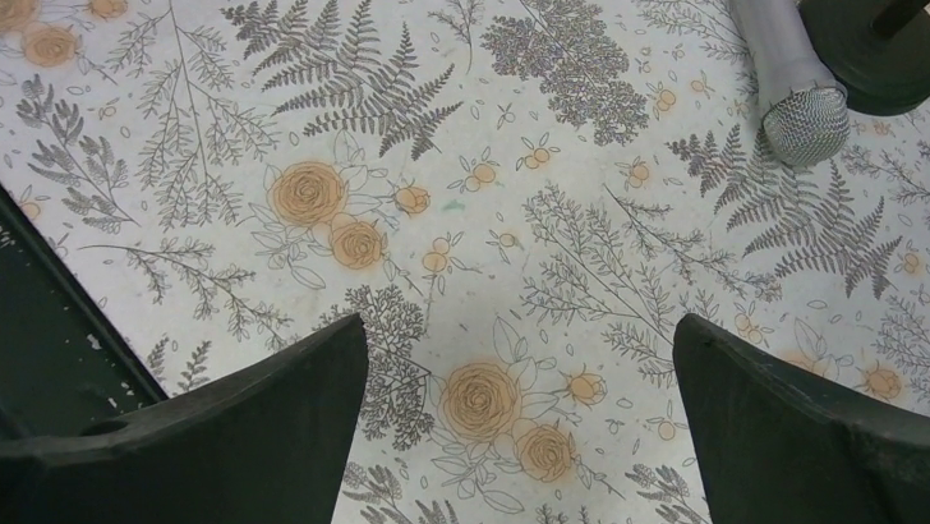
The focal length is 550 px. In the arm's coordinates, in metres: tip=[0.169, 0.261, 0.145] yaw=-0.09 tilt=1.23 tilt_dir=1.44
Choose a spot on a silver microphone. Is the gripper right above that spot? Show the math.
Silver microphone: at (801, 92)
Spot straight below the gripper: (493, 390)
Error right in the image ≈ 0.173 m
Error up in the image ≈ 0.164 m
Image right, in the arm's axes = (cos(yaw), sin(yaw)) = (cos(-0.09), sin(-0.09)) = (0.996, -0.090)
Image up, in the arm's axes = (-sin(yaw), cos(yaw)) = (0.090, 0.996)
Move = error right × image right + error up × image up = 0.173 × (0.996, -0.090) + 0.164 × (0.090, 0.996) = (0.187, 0.148) m
Goal = tip + move = (0.169, 0.261) + (0.187, 0.148) = (0.356, 0.409) m
Length of the move = √(0.187² + 0.148²) = 0.238 m
Lined up (within 0.02 m)? 0.238 ≥ 0.02, so no
